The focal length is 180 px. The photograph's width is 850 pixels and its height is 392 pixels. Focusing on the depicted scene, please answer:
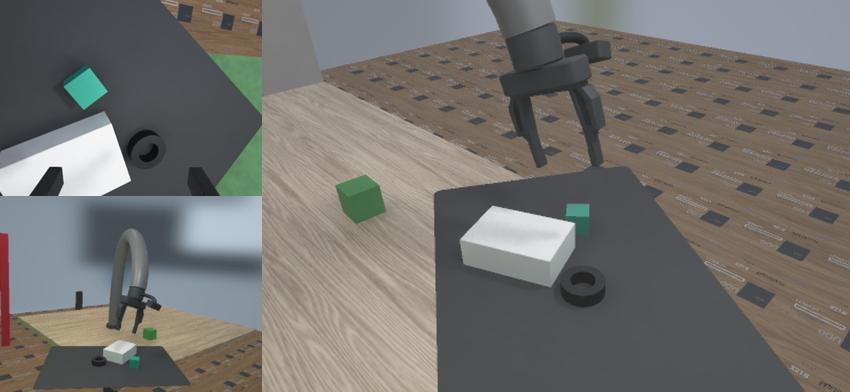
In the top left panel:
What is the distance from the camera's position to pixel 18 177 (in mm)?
195

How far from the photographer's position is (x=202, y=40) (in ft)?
4.298

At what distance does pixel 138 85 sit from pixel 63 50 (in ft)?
0.355

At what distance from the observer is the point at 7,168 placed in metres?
0.188

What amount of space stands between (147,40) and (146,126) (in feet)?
0.417

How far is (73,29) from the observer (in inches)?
8.35

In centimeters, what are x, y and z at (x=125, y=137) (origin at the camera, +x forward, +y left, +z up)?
(27.6, 0.8, -5.9)

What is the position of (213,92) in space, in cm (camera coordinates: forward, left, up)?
(30.9, -14.0, 0.9)

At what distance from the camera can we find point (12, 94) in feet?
0.690

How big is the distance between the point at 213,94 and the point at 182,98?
6.1 cm

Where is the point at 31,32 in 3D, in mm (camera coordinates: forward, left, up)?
(199, 109, 72)

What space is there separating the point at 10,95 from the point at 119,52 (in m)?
0.137

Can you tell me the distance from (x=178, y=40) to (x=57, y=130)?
20.5 centimetres

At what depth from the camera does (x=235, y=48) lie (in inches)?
56.25

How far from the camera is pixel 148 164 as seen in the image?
28.0cm

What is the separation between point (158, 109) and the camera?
0.923ft

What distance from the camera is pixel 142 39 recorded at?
24.2 cm
